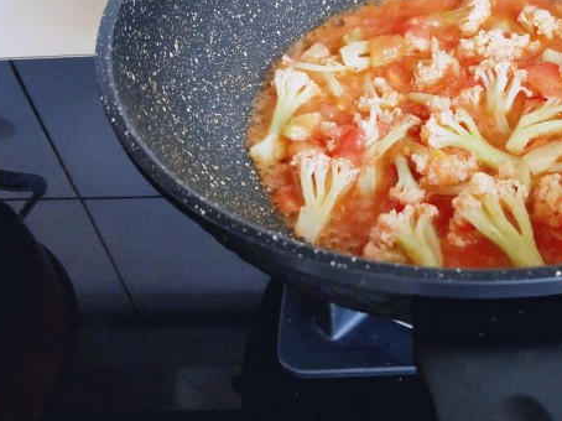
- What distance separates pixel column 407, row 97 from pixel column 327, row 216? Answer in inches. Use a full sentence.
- Between pixel column 407, row 97 and pixel column 327, row 216, the distance is 3.1 in.
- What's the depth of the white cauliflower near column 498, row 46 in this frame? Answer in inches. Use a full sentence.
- The white cauliflower near column 498, row 46 appears at a camera distance of 23.3 in.
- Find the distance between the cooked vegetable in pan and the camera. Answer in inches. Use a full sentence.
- Seen from the camera, the cooked vegetable in pan lies at a depth of 22.0 in.
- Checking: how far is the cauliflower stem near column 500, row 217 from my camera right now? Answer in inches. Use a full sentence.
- The distance from the camera to the cauliflower stem near column 500, row 217 is 20.0 in.
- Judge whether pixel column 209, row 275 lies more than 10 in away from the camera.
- yes
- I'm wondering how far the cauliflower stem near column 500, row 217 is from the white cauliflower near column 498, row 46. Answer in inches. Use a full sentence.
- From the white cauliflower near column 498, row 46 to the cauliflower stem near column 500, row 217 it is 4.4 in.
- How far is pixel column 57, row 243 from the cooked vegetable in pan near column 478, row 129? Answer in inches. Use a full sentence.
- From pixel column 57, row 243 to the cooked vegetable in pan near column 478, row 129 it is 7.6 in.
